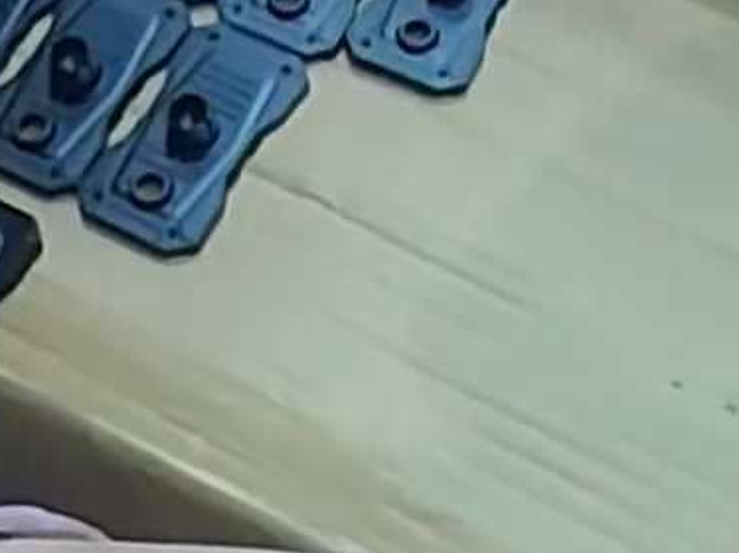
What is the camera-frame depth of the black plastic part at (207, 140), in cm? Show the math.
Opposite edges: (262, 41), (126, 238)
Real size across the line of sight ~ 10.3 cm
Size in the image = sqrt((262 - 126)**2 + (238 - 41)**2) = 239 px
Focal length ~ 1430 px
Depth = focal length * real size / size in the image = 1430 * 10.3 / 239 = 61.6 cm
